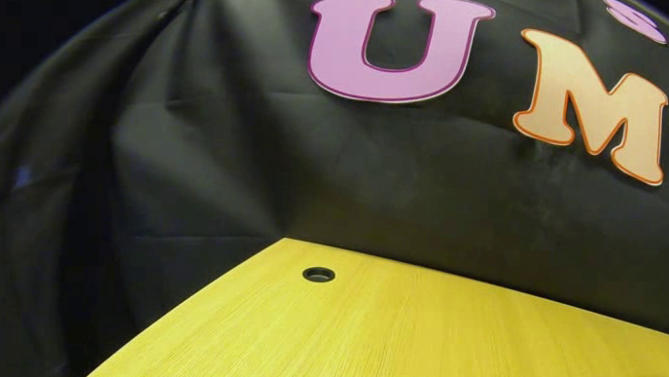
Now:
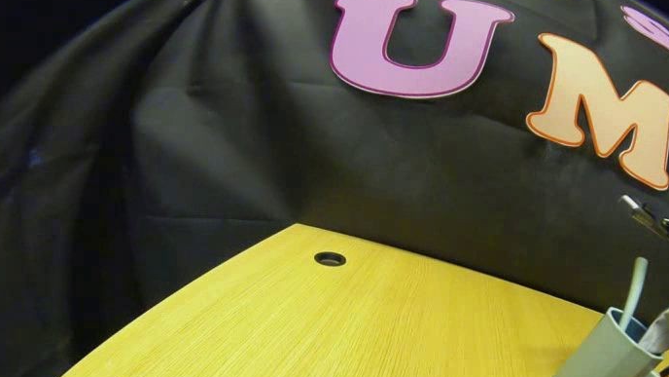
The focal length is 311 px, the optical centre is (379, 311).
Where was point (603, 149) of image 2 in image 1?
[594, 146]
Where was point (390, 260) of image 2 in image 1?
[380, 273]
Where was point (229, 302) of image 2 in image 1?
[218, 324]
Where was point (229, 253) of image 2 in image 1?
[219, 270]
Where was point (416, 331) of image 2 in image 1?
[410, 346]
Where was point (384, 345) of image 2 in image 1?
[377, 362]
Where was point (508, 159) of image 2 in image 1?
[496, 161]
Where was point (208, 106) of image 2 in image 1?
[189, 121]
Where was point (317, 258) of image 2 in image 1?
[306, 274]
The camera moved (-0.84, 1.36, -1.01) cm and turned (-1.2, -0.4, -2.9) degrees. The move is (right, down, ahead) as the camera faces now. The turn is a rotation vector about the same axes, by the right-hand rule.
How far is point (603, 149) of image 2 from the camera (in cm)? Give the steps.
In image 1: (594, 146)
Lens distortion: too large to triangulate
Depth by eye ~ 39.9 cm
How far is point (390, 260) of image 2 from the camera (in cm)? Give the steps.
In image 1: (380, 273)
Lens distortion: too large to triangulate
Depth by eye ~ 56.2 cm
